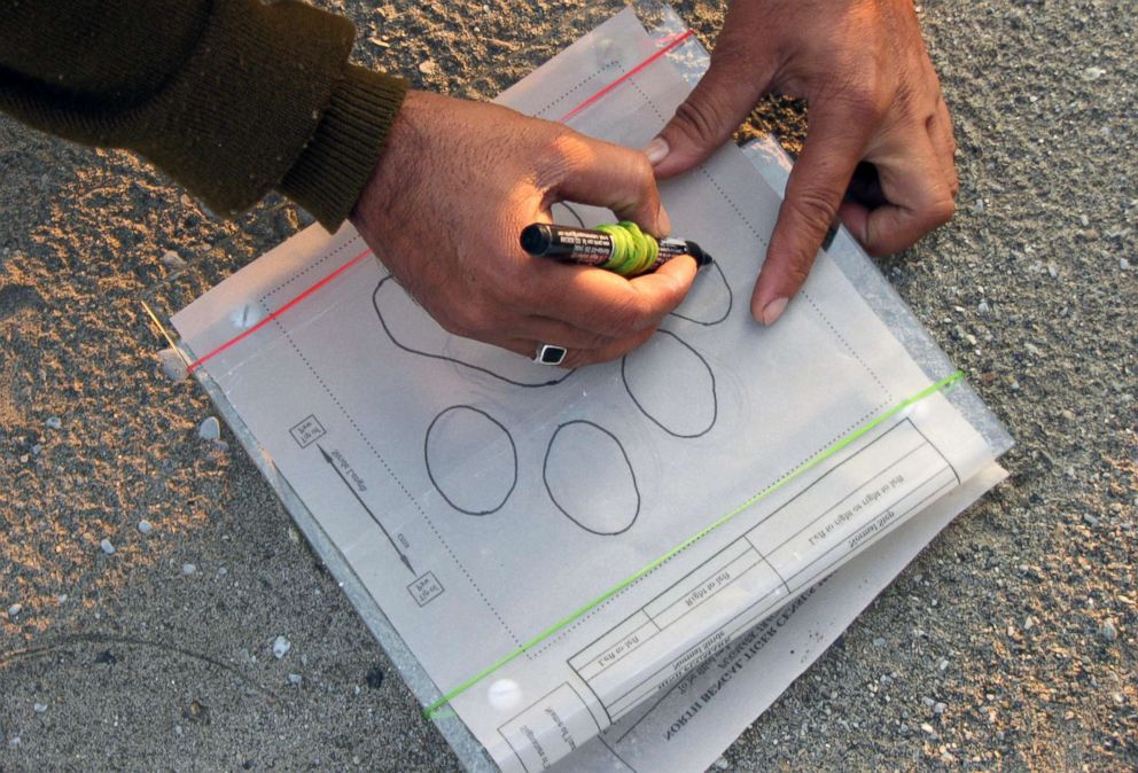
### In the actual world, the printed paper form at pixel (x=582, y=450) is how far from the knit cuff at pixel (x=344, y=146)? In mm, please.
144

